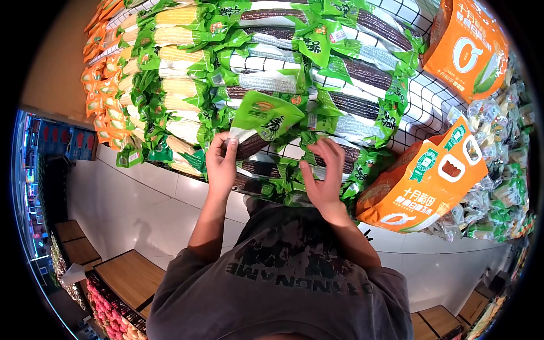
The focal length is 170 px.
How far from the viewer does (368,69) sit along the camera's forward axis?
0.931 feet

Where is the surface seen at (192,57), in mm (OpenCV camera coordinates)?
(-195, -265, 311)

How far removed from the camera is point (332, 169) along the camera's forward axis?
0.31 meters

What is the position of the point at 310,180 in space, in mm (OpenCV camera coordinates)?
(68, 20, 338)

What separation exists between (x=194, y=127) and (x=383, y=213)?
0.56 metres

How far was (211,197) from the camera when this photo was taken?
0.34 m

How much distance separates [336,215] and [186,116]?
482mm

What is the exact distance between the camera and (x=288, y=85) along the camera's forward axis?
0.36 meters

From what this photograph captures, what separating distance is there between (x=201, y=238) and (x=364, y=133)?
0.46 metres

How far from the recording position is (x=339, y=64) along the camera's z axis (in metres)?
0.30

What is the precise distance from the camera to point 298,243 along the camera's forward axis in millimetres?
322

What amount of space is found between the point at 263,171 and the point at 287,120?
12.04 inches

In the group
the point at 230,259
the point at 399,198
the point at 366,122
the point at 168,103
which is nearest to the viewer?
the point at 230,259

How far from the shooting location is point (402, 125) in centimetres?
40.0

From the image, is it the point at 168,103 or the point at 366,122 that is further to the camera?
the point at 168,103

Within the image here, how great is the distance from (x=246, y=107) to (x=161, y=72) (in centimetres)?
32.4

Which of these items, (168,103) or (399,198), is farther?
(168,103)

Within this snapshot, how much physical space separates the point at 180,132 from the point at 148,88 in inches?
7.02

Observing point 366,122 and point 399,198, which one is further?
point 366,122

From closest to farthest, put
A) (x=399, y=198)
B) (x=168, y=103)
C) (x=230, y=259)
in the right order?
(x=230, y=259), (x=399, y=198), (x=168, y=103)

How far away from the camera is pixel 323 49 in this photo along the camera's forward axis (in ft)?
0.86

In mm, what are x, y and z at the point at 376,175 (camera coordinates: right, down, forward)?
(297, 14, 451)

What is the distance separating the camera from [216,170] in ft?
1.10
